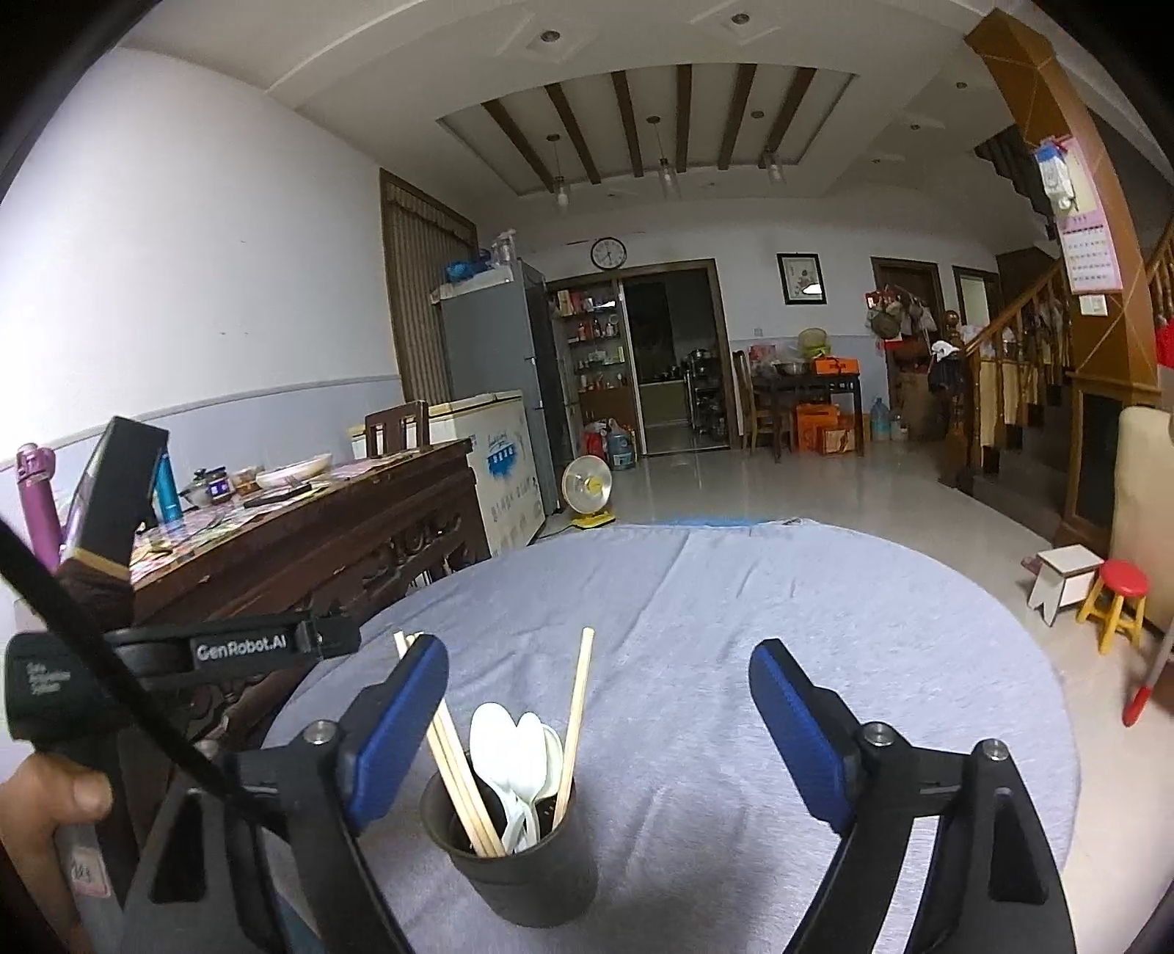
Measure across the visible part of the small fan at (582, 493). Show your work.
Real span ≈ 29.5 cm
Opposite edges: (564, 498), (612, 485)
Span in pixels = sqrt((612 - 564)^2 + (498 - 485)^2) = 50 px
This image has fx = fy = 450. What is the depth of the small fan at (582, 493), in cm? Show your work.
Distance = focal length * real span / span in pixels = 450 * 29.5 / 50 = 265.5 cm
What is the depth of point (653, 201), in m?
3.649
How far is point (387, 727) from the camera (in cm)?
8.0
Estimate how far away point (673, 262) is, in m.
3.928
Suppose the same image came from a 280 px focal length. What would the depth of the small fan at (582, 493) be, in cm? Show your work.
Distance = focal length * real span / span in pixels = 280 * 29.5 / 50 = 165.2 cm
